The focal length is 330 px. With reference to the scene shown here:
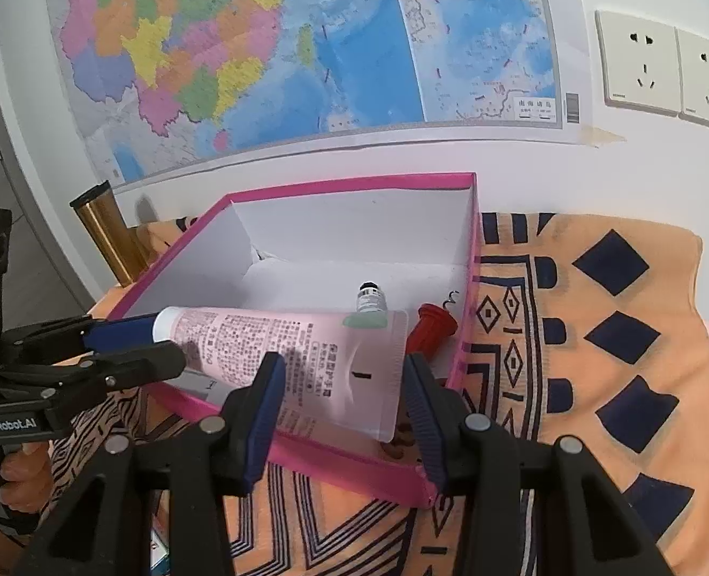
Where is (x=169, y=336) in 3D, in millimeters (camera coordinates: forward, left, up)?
(164, 104, -28)

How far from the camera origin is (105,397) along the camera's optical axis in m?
0.110

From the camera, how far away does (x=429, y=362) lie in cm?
25.2

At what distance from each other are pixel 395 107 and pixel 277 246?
0.730 ft

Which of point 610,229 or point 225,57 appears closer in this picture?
point 610,229

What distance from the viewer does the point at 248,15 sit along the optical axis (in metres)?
0.256

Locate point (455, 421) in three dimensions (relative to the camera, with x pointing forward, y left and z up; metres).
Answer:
(0.081, -0.027, -0.036)

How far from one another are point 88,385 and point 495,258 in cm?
33.5

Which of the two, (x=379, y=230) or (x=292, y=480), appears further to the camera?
(x=379, y=230)

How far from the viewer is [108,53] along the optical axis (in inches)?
13.40

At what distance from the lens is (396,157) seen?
0.322 metres

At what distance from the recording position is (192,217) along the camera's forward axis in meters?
0.528

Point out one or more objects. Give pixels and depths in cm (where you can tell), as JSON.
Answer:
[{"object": "orange patterned cloth", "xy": [594, 317], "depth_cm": 24.6}, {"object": "pink tube", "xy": [300, 348], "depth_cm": 13.4}, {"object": "pink box", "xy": [467, 285]}, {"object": "gold cylinder", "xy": [111, 231], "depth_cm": 45.6}]

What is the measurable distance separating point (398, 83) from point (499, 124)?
0.333 ft

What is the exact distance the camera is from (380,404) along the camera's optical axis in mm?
122

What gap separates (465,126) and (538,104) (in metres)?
0.075

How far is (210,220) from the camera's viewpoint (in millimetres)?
356

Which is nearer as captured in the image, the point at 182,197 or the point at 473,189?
the point at 473,189
